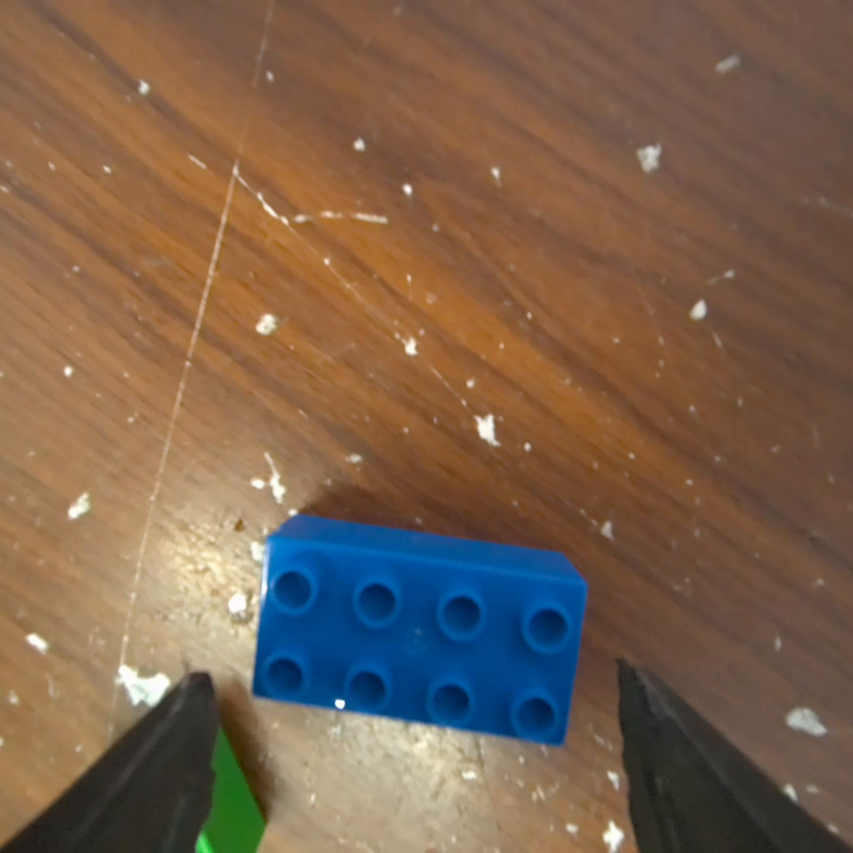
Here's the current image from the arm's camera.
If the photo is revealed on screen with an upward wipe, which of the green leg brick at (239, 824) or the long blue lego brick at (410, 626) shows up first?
The green leg brick.
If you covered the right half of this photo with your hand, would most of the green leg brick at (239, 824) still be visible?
Yes.
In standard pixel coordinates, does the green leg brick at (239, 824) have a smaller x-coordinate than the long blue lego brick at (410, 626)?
Yes.
